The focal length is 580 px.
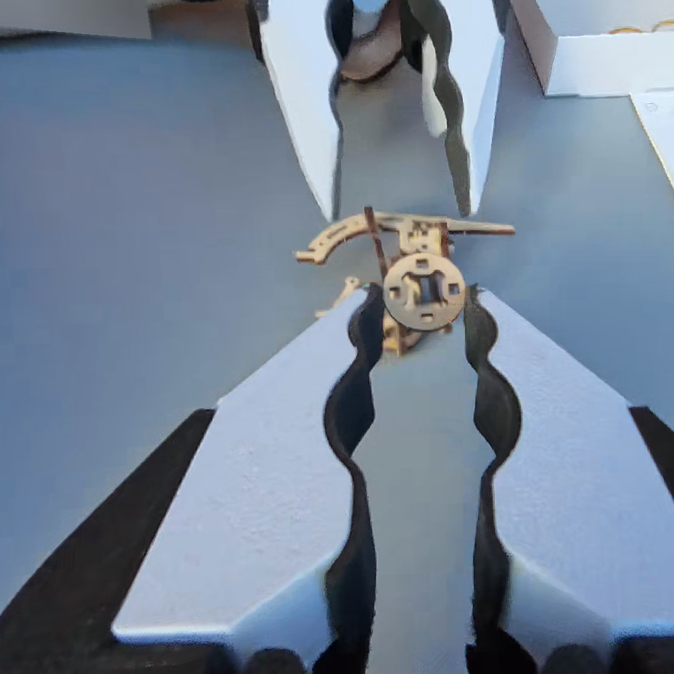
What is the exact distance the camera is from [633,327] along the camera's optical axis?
0.735ft

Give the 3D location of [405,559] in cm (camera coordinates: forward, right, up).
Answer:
(19.0, 2.5, -7.3)

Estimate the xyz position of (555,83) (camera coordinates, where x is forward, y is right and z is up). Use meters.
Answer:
(0.295, 0.120, 0.135)

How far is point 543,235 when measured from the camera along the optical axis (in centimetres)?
25.5

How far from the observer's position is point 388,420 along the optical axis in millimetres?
217

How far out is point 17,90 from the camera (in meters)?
0.340

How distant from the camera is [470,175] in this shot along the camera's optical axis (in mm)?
199

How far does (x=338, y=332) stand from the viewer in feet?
0.379

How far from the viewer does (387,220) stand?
23.4 centimetres

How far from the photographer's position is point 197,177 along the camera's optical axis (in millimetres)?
294

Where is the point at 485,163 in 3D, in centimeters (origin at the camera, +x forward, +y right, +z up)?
(20.1, 5.5, 6.2)

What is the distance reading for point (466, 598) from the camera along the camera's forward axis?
0.593 feet
